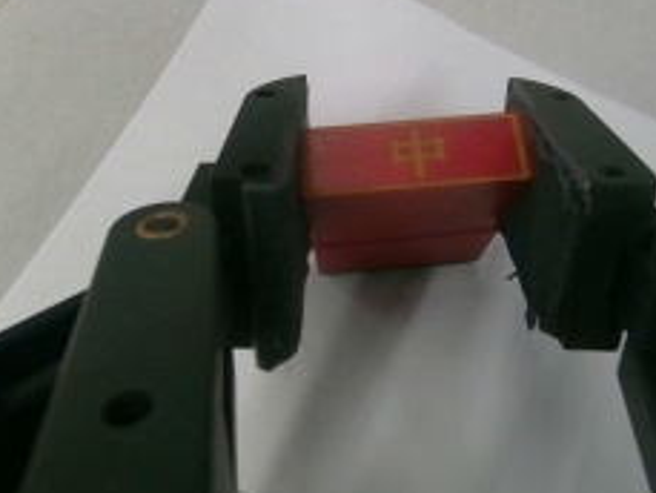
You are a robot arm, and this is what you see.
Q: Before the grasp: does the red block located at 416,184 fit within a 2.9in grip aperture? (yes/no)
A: Yes.
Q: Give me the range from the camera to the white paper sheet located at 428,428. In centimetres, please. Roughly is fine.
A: 11cm.
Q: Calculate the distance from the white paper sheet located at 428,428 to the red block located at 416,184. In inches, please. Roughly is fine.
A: 2in.
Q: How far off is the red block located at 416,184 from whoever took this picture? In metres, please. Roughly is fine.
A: 0.09m.
